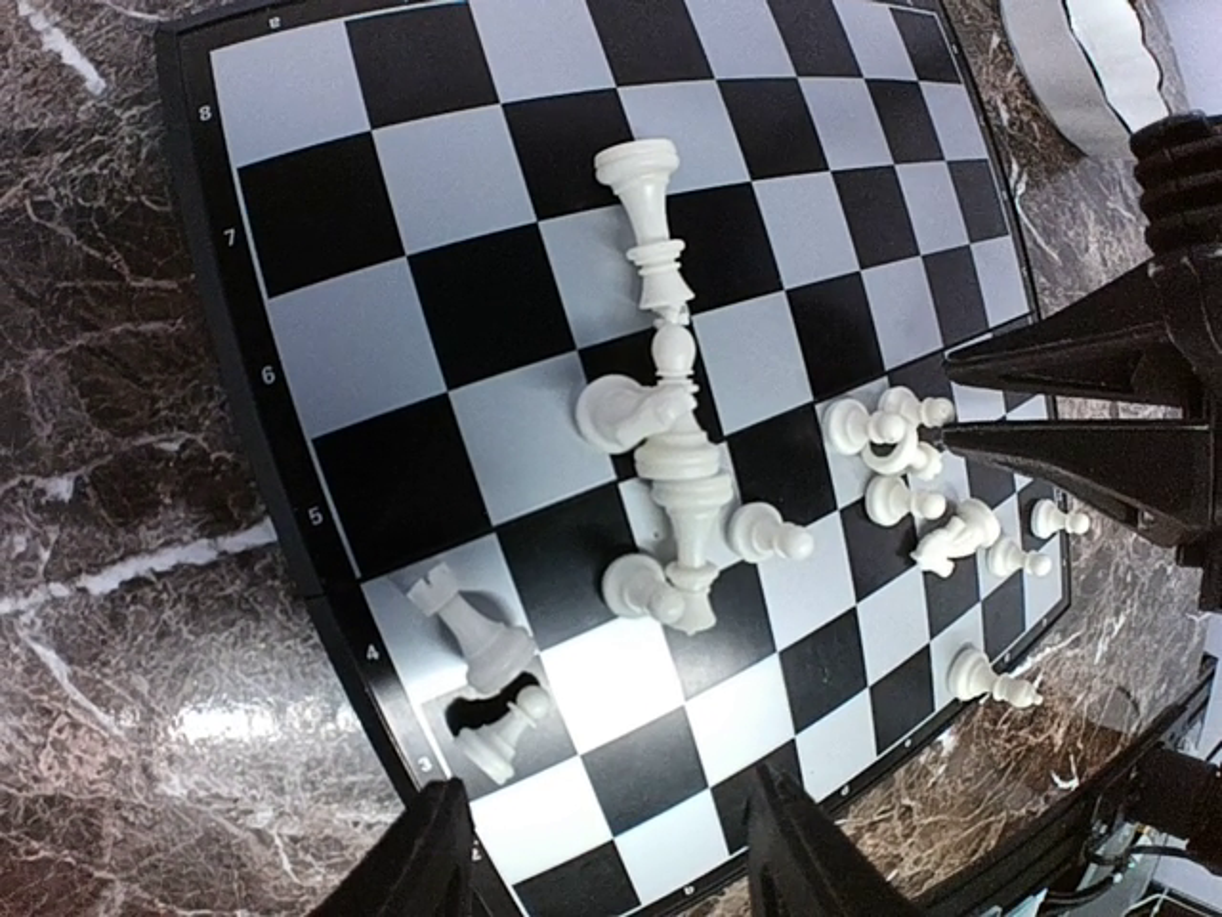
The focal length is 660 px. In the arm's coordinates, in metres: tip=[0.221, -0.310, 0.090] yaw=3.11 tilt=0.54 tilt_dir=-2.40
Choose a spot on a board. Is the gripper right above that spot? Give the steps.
Board: pixel (409, 239)
Spot straight below the gripper: (511, 685)
Offset right in the image ≈ -0.020 m
Offset up in the image ≈ 0.100 m
Image right, in the arm's axes = (cos(yaw), sin(yaw)) = (cos(3.11), sin(3.11)) = (-1.000, 0.032)
Image up, in the arm's axes = (-sin(yaw), cos(yaw)) = (-0.032, -1.000)
Move = offset right × image right + offset up × image up = -0.020 × (-1.000, 0.032) + 0.100 × (-0.032, -1.000) = (0.017, -0.101) m
New position = tip + move = (0.221, -0.310) + (0.017, -0.101) = (0.238, -0.411) m
Length of the move = √(0.017² + (-0.101)²) = 0.102 m
Lined up (within 0.02 m)? 0.102 ≥ 0.02, so no
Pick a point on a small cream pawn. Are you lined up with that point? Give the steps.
Small cream pawn: pixel (1051, 520)
Spot straight below the gripper: (511, 685)
Offset right in the image ≈ 0.219 m
Offset up in the image ≈ 0.020 m
Image right, in the arm's axes = (cos(yaw), sin(yaw)) = (cos(3.11), sin(3.11)) = (-1.000, 0.032)
Image up, in the arm's axes = (-sin(yaw), cos(yaw)) = (-0.032, -1.000)
Move = offset right × image right + offset up × image up = 0.219 × (-1.000, 0.032) + 0.020 × (-0.032, -1.000) = (-0.220, -0.013) m
New position = tip + move = (0.221, -0.310) + (-0.220, -0.013) = (0.001, -0.323) m
Length of the move = √((-0.220)² + (-0.013)²) = 0.220 m
Lined up (within 0.02 m)? 0.220 ≥ 0.02, so no
